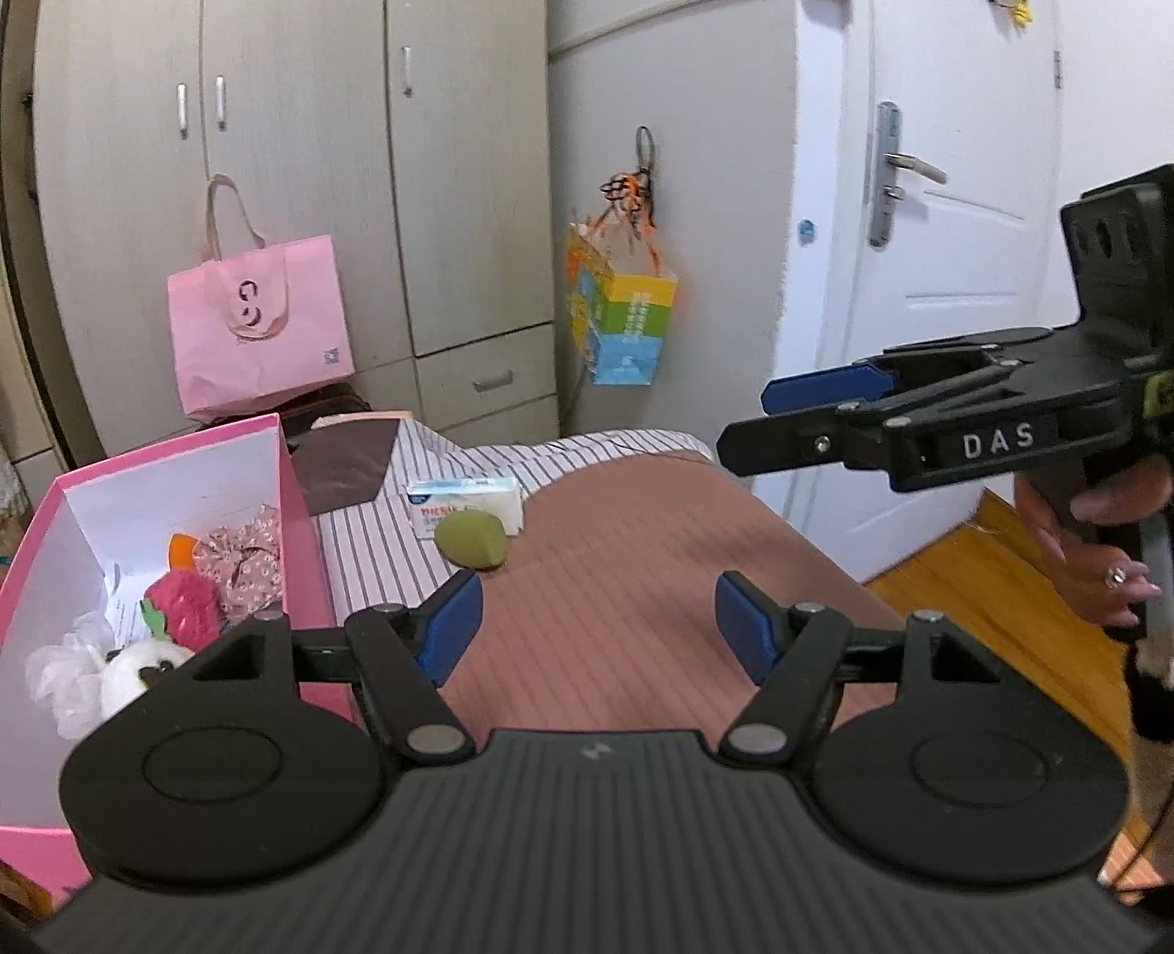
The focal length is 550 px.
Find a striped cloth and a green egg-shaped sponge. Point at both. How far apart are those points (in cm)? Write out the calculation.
Striped cloth: at (376, 561), depth ~ 38.1 cm
Green egg-shaped sponge: at (470, 538), depth ~ 36.2 cm
Difference in the image plane ~ 8.2 cm
Depth difference = 38.1 - 36.2 = 1.9 cm
Total distance = sqrt(difference in the image plane**2 + depth difference**2) = sqrt(8.2**2 + 1.9**2) = 8.4 cm
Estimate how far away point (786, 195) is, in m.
0.616
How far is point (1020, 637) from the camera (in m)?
1.036
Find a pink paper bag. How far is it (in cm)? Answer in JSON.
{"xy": [258, 326], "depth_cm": 78.1}
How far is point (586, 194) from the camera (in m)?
1.040
